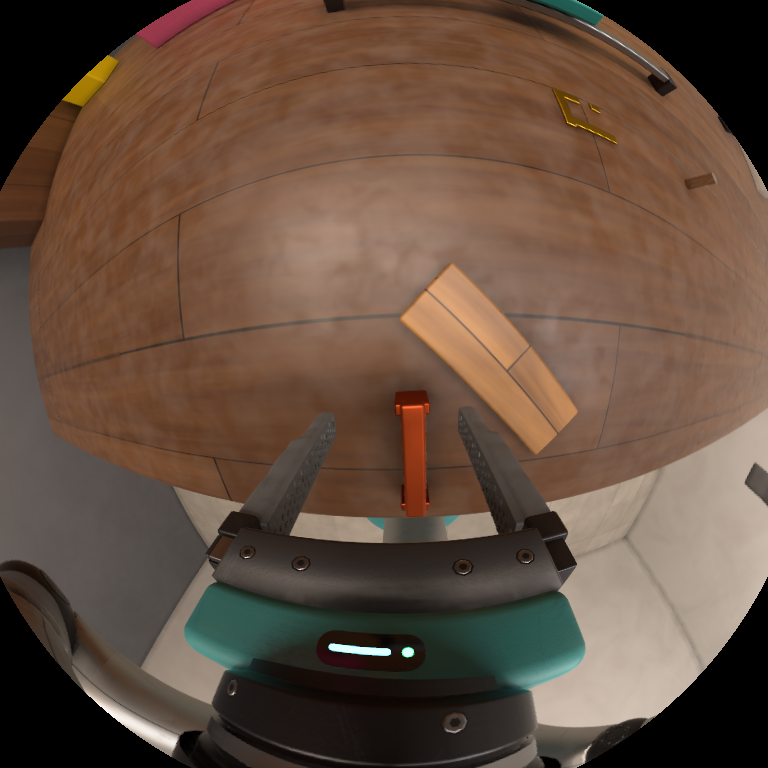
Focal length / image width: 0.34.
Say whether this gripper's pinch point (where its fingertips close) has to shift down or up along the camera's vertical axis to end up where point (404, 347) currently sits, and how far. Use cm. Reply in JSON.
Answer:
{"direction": "up", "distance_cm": 5.3}

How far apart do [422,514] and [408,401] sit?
0.11 metres

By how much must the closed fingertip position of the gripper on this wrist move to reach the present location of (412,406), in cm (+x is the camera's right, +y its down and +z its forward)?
(1.2, -0.9, 1.0)

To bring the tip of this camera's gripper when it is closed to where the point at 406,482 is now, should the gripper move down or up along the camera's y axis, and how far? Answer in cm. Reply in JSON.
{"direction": "down", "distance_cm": 5.4}

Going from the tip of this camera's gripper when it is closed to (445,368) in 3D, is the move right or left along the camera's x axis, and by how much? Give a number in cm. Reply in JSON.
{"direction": "right", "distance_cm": 4.1}

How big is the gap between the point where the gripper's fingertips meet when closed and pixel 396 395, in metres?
0.04

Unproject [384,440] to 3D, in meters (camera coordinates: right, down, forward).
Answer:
(0.000, 0.050, 0.227)

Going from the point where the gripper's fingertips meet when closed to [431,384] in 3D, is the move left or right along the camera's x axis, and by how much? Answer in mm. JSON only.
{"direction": "right", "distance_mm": 31}

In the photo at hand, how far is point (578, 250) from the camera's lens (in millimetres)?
163

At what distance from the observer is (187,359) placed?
8.54 inches

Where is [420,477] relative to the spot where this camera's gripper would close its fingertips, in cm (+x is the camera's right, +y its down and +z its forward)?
(2.1, 4.9, 2.7)

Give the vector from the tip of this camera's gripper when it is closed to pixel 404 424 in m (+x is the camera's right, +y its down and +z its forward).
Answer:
(0.006, 0.004, 0.014)

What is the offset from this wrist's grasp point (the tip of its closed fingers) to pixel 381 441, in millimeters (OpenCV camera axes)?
(-10, 27, 61)

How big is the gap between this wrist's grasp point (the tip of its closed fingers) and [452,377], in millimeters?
69

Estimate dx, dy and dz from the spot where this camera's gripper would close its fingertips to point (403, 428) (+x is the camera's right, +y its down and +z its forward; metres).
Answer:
(0.006, 0.007, 0.015)

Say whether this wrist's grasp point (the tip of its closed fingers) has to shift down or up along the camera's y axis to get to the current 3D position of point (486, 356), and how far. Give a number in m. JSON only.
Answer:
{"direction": "up", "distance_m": 0.045}

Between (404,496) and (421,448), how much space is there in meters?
0.07

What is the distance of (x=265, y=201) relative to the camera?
169 mm

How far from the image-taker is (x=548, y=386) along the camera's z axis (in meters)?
0.19
